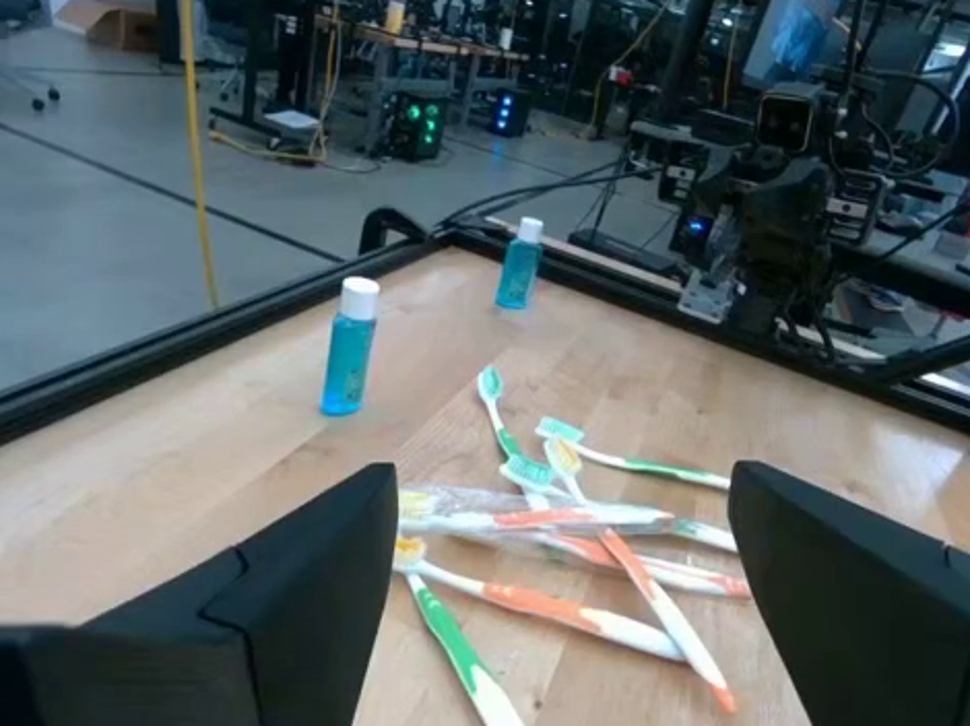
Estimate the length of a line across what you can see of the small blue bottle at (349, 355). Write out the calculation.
Actual size ≈ 9.3 cm
Edges: (340, 416), (361, 279)
Apparent size = sqrt((361 - 340)^2 + (416 - 279)^2) = 139 px
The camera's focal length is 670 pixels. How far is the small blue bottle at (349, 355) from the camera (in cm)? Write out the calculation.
Distance = focal length * actual size / apparent size = 670 * 9.3 / 139 = 44.8 cm
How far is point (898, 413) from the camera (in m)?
0.693
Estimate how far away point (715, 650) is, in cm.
34.1
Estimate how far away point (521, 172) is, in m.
4.987
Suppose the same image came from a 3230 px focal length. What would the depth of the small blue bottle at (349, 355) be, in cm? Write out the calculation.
Distance = focal length * actual size / apparent size = 3230 * 9.3 / 139 = 216.1 cm
